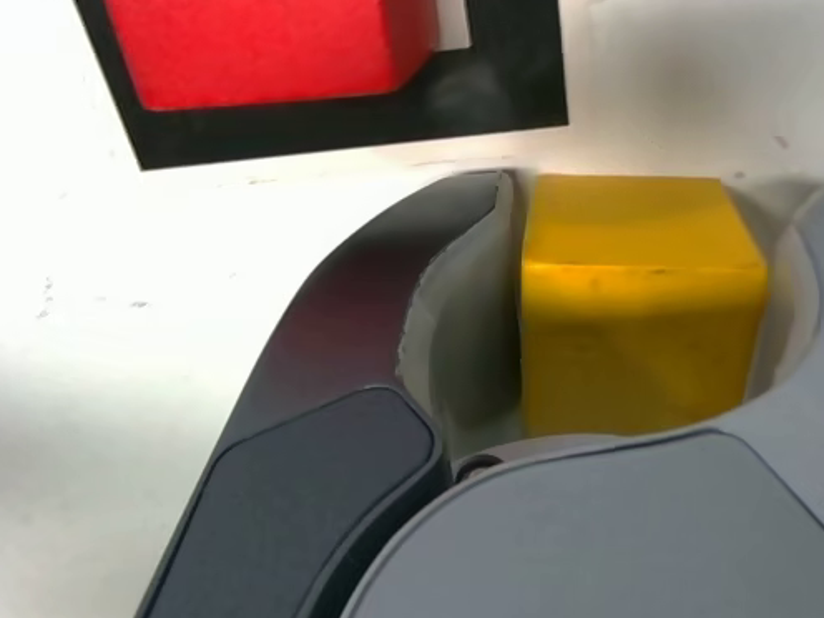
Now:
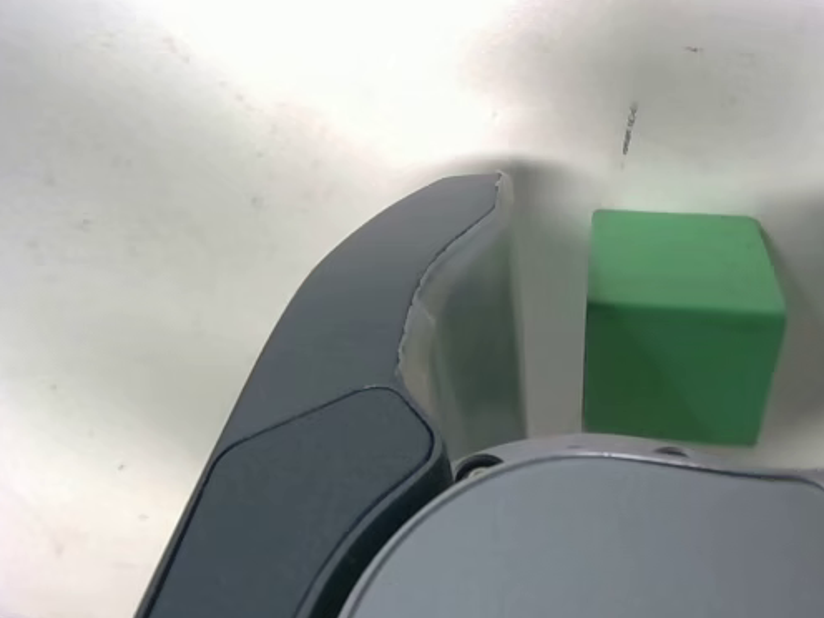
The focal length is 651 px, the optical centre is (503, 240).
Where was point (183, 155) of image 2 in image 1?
out of view
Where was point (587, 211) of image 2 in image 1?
hidden
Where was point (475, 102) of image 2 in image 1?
[152, 424]
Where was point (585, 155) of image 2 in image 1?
hidden
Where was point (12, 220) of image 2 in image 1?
out of view
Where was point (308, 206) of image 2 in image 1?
[63, 516]
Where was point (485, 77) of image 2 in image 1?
[150, 406]
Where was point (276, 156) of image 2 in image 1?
[21, 486]
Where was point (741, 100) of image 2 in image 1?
hidden
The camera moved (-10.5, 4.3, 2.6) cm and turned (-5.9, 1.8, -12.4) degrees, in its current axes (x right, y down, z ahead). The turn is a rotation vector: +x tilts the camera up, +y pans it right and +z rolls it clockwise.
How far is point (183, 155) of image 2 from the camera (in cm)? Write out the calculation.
Match in image 1: out of view, so can't triangulate
Depth ≈ 17.6 cm
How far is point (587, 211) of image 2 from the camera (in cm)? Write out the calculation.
Match in image 1: hidden, so can't triangulate
Depth ≈ 16.7 cm
